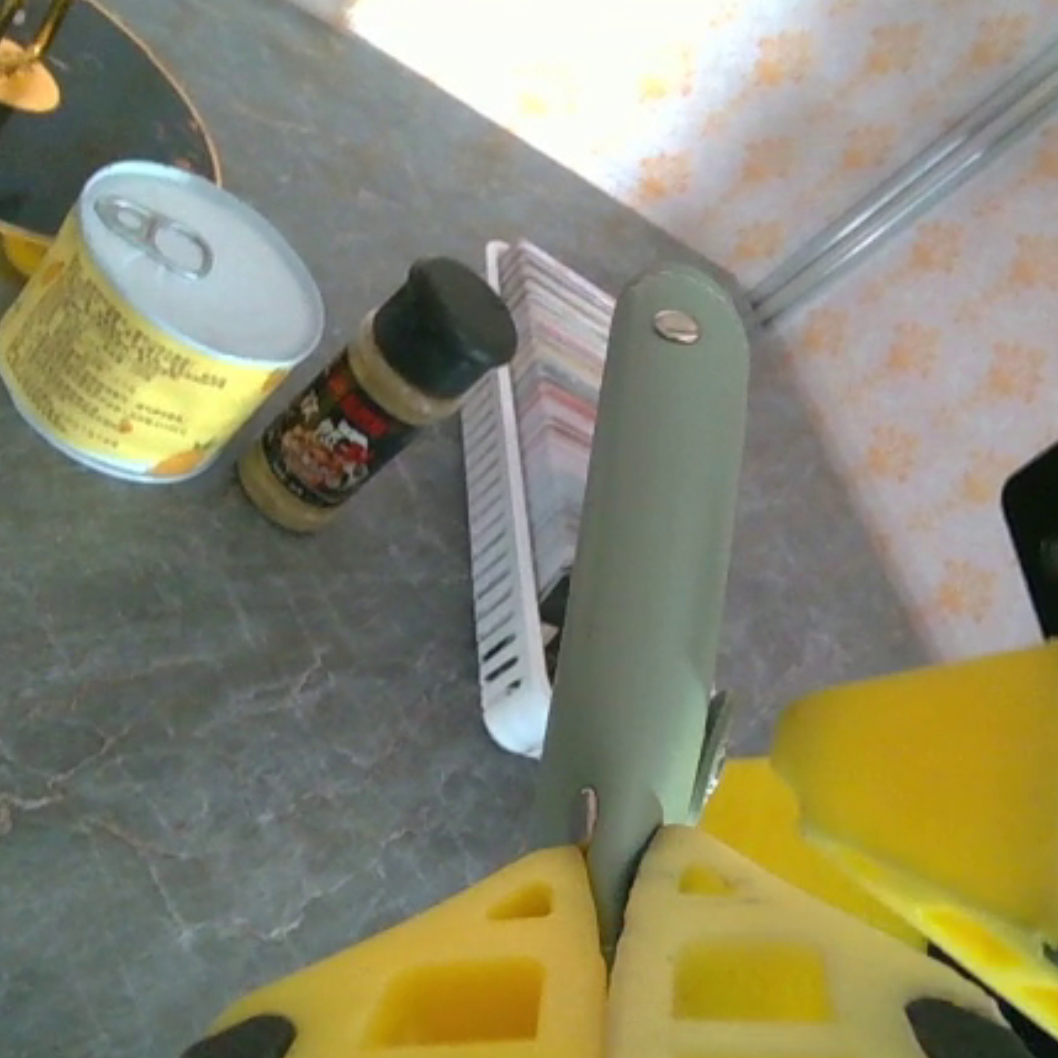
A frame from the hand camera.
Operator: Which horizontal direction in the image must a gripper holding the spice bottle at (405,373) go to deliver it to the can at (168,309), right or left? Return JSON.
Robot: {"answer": "left"}
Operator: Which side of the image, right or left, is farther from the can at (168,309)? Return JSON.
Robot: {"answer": "right"}
